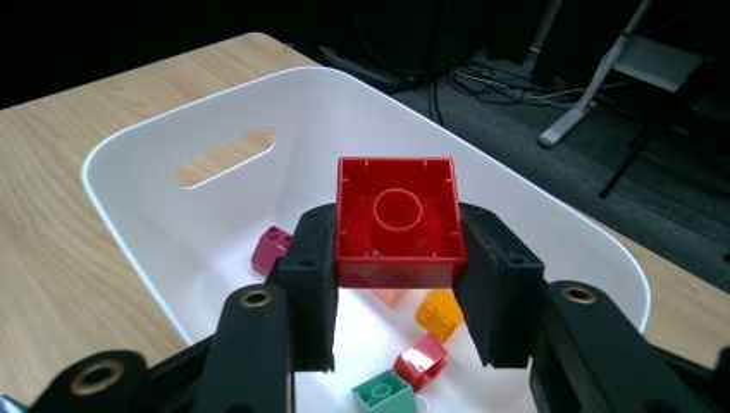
The green block located at x=384, y=393 is how far from the camera? In inches, please. Answer: 9.7 inches
Depth of the white bin located at x=553, y=229 from the viewer? In inches, please. Answer: 8.4 inches
Out of pixel x=415, y=88 and pixel x=296, y=76, which is closer in? Answer: Pixel x=296, y=76
Report the depth value at the small red block located at x=422, y=360. In inches, please. Answer: 9.9 inches
farther from camera: pixel x=360, y=236 than the orange block located at x=439, y=314? Answer: No
I'd like the distance from the camera to pixel x=205, y=66. In inches, please. Answer: 20.9 inches
